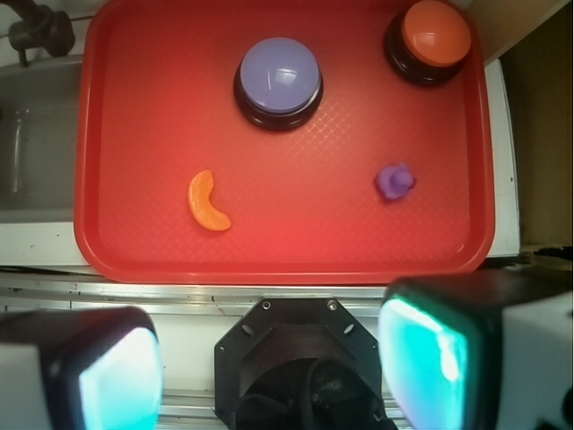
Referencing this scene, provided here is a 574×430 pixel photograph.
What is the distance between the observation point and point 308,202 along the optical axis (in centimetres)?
29.7

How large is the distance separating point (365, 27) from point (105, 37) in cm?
28.1

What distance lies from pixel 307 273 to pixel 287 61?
202mm

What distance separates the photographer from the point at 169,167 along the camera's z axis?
0.974ft

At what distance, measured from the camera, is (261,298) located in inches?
11.28

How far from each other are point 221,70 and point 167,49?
63 millimetres

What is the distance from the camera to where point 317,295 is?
289 mm

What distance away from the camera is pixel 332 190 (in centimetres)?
29.8

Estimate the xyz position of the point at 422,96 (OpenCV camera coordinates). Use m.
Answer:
(0.160, -0.131, 0.306)

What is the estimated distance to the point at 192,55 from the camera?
0.30m

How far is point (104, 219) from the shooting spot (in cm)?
29.3

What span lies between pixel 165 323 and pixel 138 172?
0.15m

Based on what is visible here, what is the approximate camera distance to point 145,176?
0.30m

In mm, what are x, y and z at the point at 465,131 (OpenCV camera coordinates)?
(207, -94, 304)

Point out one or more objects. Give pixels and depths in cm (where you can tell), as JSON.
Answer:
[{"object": "black octagonal mount", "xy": [300, 359]}, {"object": "orange crescent", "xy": [208, 202], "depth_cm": 28.5}]
